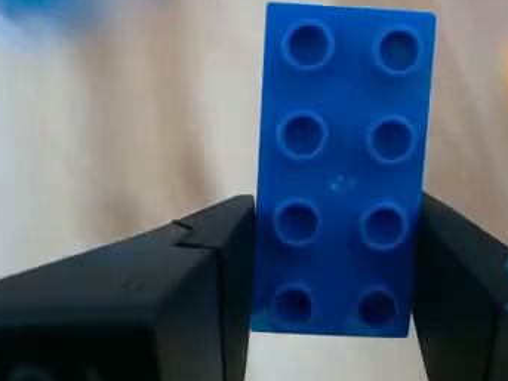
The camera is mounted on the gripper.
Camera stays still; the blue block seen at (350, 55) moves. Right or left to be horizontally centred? left
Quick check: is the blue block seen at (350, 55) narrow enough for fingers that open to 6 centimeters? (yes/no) Yes.
